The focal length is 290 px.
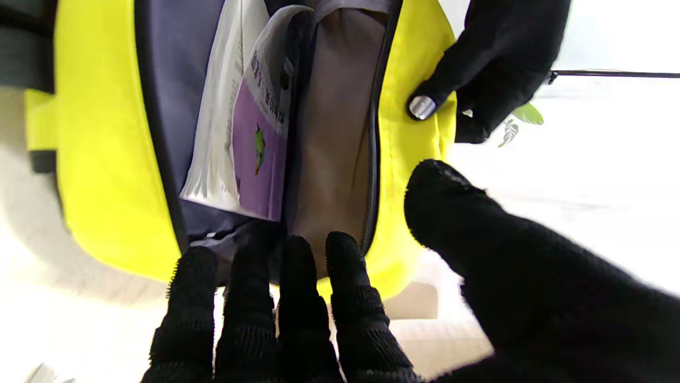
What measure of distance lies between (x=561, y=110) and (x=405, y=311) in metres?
0.729

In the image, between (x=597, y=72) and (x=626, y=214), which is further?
(x=597, y=72)

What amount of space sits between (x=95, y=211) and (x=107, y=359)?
131 mm

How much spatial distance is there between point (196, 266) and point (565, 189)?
0.793 m

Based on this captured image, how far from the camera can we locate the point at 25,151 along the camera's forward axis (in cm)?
14.6

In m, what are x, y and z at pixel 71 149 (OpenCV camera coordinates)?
(-0.123, -0.020, 0.138)

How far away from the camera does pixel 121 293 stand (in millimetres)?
211

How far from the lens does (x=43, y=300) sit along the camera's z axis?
0.163 m

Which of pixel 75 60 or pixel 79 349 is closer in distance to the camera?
pixel 75 60

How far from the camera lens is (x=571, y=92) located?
845 mm

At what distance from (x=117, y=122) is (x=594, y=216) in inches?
31.19

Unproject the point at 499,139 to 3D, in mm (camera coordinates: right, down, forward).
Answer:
(465, -141, 785)

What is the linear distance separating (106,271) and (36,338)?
1.91 inches

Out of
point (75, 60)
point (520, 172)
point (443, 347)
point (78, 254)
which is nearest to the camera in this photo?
point (75, 60)

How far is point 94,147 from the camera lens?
0.448 feet

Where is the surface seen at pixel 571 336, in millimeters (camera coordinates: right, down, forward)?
(41, 24, 48)

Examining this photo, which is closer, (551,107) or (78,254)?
(78,254)

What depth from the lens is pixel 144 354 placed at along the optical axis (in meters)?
0.238

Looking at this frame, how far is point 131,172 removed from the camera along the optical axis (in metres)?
0.141

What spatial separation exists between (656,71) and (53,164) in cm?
131.0

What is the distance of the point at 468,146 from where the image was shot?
788 mm

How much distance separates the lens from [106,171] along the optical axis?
0.141 meters

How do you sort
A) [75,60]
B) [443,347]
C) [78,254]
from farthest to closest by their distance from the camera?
[443,347]
[78,254]
[75,60]
